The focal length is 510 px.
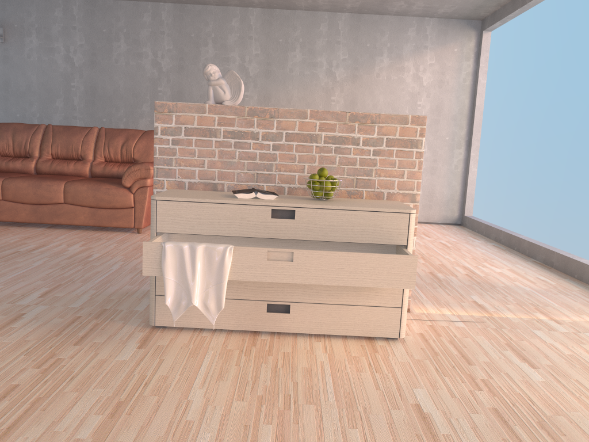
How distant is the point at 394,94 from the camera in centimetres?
619

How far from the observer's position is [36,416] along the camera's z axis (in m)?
1.57

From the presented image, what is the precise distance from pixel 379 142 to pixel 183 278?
1252mm

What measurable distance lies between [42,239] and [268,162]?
2.50 metres

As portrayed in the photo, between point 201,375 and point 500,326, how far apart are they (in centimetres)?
160

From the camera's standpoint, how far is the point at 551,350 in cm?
234

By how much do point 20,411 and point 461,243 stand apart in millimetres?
4350

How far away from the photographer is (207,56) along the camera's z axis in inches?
241

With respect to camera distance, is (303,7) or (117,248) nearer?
(117,248)

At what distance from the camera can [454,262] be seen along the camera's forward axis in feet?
13.6

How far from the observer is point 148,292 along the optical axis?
2.89 metres

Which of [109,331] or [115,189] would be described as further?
[115,189]

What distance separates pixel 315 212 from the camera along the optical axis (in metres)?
2.26

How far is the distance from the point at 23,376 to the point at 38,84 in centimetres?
532

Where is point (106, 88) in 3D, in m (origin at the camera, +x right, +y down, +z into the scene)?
(-2.28, -1.60, 6.18)

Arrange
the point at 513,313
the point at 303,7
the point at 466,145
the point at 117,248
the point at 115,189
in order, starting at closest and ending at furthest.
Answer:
the point at 513,313 < the point at 117,248 < the point at 115,189 < the point at 303,7 < the point at 466,145

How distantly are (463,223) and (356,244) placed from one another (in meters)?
4.32

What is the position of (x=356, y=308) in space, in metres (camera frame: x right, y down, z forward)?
(0.28, 0.40, 2.32)

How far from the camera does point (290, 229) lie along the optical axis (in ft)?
7.43

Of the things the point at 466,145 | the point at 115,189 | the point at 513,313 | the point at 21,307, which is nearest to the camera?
the point at 21,307

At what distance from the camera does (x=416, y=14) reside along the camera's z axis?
597 cm

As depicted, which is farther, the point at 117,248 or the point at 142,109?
the point at 142,109

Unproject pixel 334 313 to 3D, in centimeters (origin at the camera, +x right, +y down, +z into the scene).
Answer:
(18, 42, 232)
